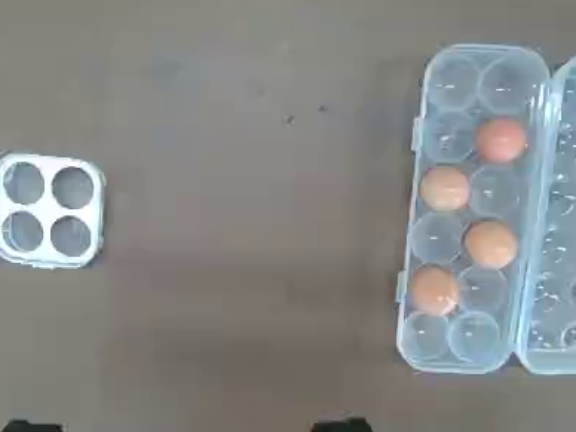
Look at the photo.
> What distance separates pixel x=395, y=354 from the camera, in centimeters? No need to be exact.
About 60 cm from the camera.
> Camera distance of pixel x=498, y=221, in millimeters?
Pixel x=498, y=221 sits about 562 mm away.
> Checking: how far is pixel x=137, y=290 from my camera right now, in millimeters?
Depth: 569 mm.
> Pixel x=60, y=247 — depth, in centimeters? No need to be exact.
Somewhere near 54 cm.
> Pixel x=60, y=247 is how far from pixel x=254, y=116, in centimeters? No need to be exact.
Looks like 23 cm.
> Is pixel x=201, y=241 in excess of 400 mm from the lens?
Yes
